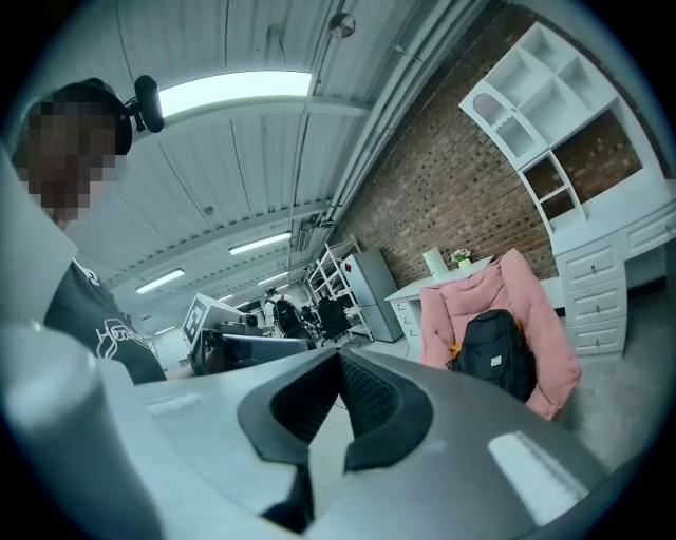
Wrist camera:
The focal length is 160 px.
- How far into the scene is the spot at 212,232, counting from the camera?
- ~2.238 metres.
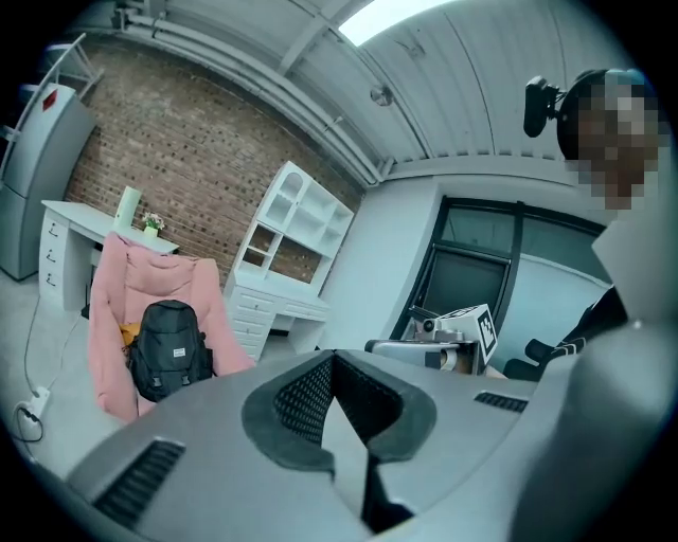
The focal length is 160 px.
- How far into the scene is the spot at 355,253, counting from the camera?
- ~1.991 metres.
